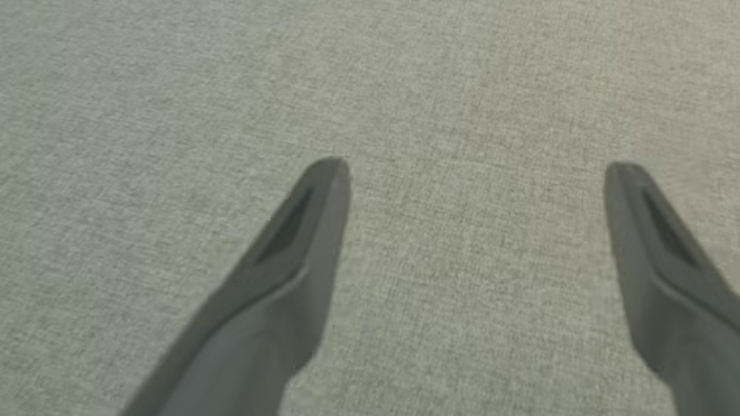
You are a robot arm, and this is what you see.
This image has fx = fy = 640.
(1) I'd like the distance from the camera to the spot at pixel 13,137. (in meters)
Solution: around 0.238 meters
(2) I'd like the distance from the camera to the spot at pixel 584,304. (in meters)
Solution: around 0.180 meters
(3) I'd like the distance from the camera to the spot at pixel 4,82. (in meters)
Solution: around 0.260 meters
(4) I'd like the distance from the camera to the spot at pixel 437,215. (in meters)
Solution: around 0.202 meters
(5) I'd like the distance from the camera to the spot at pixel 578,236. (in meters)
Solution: around 0.194 meters
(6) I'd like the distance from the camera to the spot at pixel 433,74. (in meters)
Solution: around 0.246 meters
